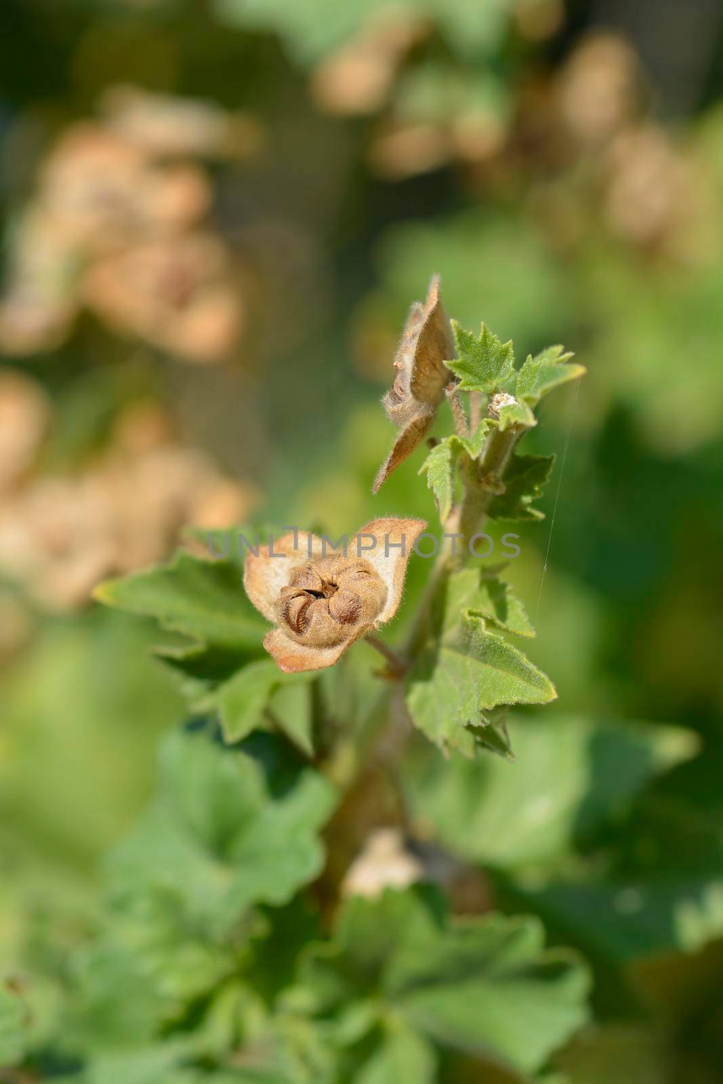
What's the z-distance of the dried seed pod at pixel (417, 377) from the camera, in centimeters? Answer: 17.2
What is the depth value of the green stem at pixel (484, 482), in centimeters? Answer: 17.3
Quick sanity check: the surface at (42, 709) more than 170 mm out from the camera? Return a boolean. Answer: true
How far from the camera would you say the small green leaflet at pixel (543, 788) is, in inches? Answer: 9.7
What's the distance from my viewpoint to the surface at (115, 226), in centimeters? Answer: 33.6
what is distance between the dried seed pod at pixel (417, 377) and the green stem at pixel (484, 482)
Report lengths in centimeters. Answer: 1.3
